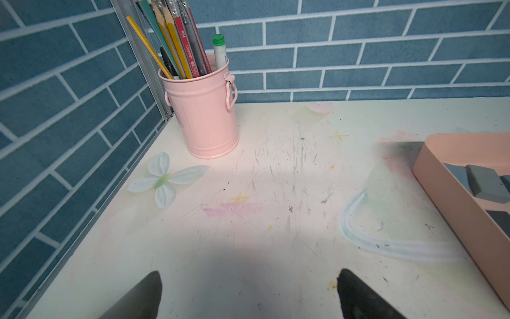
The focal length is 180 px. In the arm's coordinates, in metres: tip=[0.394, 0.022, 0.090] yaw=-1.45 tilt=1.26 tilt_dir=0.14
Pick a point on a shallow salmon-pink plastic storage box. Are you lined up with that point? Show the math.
Shallow salmon-pink plastic storage box: pixel (443, 153)
Spot straight below the gripper: (255, 307)
Error right in the picture ≈ 0.253 m
Error up in the picture ≈ 0.149 m
Picture right, in the arm's axes = (cos(yaw), sin(yaw)) = (cos(-1.45), sin(-1.45)) = (0.121, -0.993)
Picture up, in the arm's axes = (-sin(yaw), cos(yaw)) = (0.993, 0.121)
Move = error right * picture right + error up * picture up = 0.253 * (0.121, -0.993) + 0.149 * (0.993, 0.121) = (0.179, -0.233) m
Target = tip + move = (0.394, 0.022) + (0.179, -0.233) = (0.573, -0.211) m
Distance to move = sqrt(0.179^2 + (-0.233)^2) = 0.294 m
Lined up (within 0.02 m)? 0.294 >= 0.02, so no
